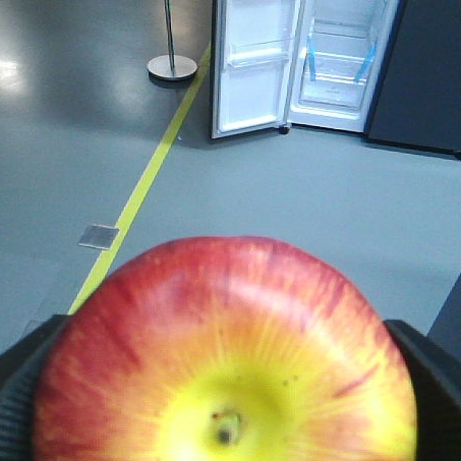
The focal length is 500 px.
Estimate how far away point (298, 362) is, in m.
0.087
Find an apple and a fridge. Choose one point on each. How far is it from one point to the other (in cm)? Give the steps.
Apple: pixel (226, 361), depth ≈ 8.7 cm
Fridge: pixel (296, 61), depth ≈ 214.3 cm
Offset across the image ≈ 79.0 cm
Depth offset = 214.3 − 8.7 = 205.6 cm
Total distance = √(offset across the image² + depth offset²) = √(79.0² + 205.6²) = 220.3 cm
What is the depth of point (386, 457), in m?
0.083
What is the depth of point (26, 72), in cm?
272.2
